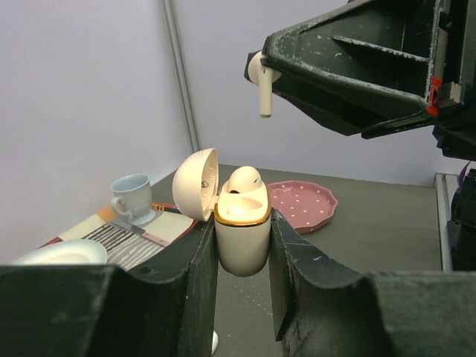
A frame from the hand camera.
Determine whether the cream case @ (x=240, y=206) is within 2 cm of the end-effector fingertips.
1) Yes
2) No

2

